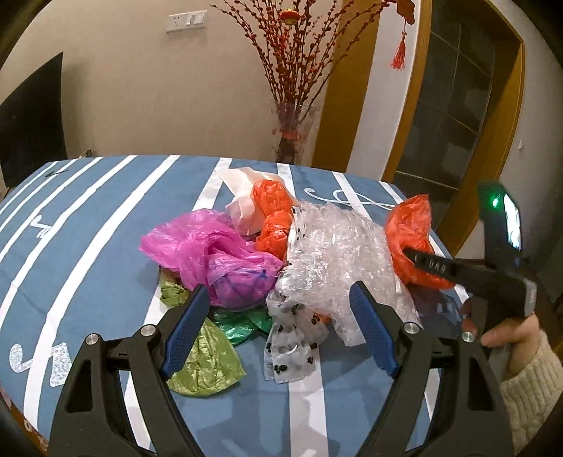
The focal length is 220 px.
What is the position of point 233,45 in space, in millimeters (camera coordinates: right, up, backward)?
(-183, 703, -598)

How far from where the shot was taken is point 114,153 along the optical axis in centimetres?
81.2

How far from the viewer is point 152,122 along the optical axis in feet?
2.49

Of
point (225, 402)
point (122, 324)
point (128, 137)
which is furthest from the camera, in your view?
point (128, 137)

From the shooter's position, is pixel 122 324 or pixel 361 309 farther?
pixel 122 324

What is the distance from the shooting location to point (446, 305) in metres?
0.22

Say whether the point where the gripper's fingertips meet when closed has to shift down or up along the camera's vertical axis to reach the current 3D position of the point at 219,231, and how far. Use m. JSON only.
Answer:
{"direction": "up", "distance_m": 0.032}

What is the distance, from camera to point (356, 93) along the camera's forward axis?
2.332ft

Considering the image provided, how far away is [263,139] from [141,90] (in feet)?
2.02

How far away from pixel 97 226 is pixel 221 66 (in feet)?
2.48

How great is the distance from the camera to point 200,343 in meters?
0.15

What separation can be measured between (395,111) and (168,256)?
996 millimetres

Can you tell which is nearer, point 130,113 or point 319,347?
point 319,347

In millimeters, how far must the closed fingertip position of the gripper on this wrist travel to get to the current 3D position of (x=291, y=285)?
16

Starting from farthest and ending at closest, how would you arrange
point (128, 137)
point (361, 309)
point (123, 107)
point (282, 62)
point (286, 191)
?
point (128, 137), point (123, 107), point (282, 62), point (286, 191), point (361, 309)

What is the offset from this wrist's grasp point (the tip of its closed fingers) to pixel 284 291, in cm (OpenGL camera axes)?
(0.3, -0.8, -1.3)

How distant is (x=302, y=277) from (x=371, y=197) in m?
0.35

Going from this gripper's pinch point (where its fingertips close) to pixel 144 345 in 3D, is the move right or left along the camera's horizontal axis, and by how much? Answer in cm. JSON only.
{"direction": "left", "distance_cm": 5.0}

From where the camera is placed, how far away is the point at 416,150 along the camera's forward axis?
1.16m

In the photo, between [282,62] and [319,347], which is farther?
[282,62]

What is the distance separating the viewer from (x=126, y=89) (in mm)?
632

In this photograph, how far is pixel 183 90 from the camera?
2.281 feet

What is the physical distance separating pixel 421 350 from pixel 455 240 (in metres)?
1.87

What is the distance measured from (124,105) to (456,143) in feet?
6.68

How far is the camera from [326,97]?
28.67 inches

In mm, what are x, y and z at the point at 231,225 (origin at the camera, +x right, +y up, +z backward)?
(-53, 4, -229)

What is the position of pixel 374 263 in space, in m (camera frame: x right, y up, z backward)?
(0.071, -0.027, -0.152)
